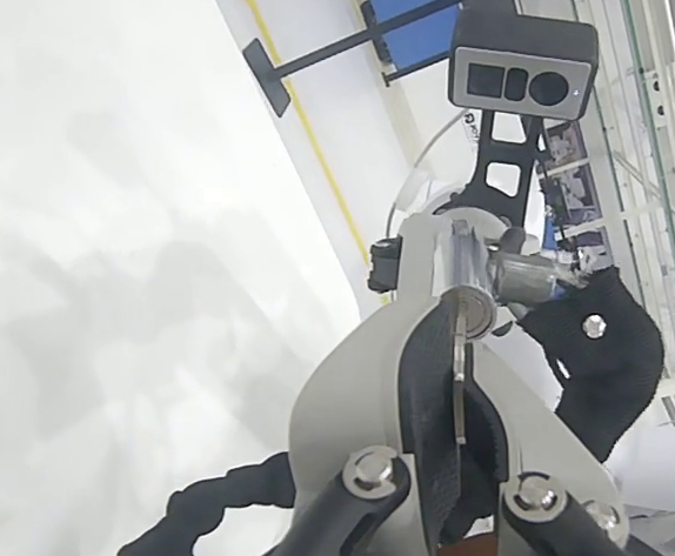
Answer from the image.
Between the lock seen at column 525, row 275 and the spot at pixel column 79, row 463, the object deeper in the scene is the spot at pixel column 79, row 463.
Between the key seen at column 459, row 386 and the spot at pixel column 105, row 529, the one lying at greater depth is the spot at pixel column 105, row 529.
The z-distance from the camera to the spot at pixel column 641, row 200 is 511 centimetres.
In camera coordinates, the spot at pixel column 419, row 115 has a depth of 457 centimetres.
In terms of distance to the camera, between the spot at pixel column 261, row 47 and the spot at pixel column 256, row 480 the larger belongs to the spot at pixel column 261, row 47.
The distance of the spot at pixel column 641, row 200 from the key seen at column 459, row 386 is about 582 centimetres.
